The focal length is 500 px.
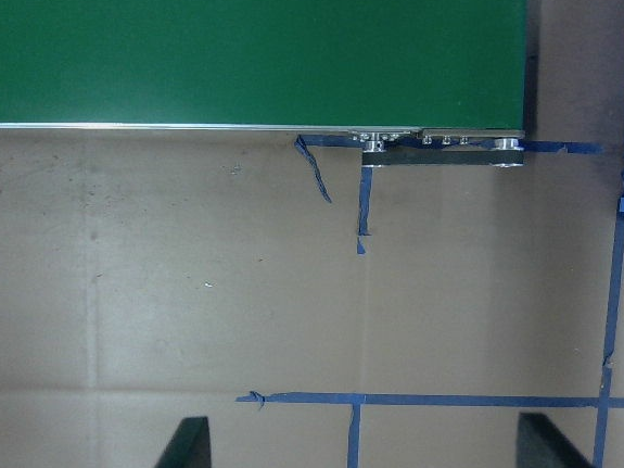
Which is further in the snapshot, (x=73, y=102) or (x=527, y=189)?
(x=527, y=189)

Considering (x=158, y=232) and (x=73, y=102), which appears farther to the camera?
(x=158, y=232)

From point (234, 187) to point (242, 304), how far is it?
10.9 centimetres

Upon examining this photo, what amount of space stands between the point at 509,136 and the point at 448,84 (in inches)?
2.40

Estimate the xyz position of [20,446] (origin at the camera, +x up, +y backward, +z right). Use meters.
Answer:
(-0.203, -0.482, -0.279)

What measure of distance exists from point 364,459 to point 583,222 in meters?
0.306

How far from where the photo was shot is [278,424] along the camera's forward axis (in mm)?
480

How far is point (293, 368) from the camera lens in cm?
47.6

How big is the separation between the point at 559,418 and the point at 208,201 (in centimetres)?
39.4

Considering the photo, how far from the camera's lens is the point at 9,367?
1.559ft

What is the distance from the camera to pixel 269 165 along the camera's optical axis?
1.509ft

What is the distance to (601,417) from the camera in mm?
480

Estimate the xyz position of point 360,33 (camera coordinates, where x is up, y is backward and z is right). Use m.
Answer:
(0.152, -0.384, 0.037)

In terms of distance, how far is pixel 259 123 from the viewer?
38.6cm

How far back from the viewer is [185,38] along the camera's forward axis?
38.5 centimetres

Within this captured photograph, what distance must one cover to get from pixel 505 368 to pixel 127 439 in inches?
14.43

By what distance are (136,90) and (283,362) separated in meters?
0.268

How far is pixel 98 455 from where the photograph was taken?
0.482 metres

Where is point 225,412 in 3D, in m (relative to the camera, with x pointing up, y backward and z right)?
(-0.169, -0.479, -0.083)

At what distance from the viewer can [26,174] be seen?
0.460m
